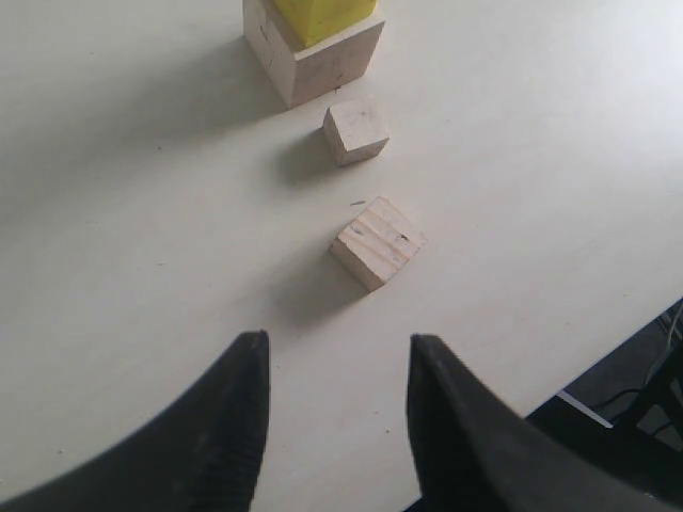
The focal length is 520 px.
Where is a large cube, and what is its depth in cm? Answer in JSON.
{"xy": [304, 74], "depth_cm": 40.0}
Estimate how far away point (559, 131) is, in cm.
48.5
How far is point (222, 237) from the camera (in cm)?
41.4
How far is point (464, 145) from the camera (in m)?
0.47
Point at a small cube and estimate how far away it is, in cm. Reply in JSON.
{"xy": [376, 245], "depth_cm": 38.1}
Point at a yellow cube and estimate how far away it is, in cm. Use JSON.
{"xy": [316, 20], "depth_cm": 35.4}
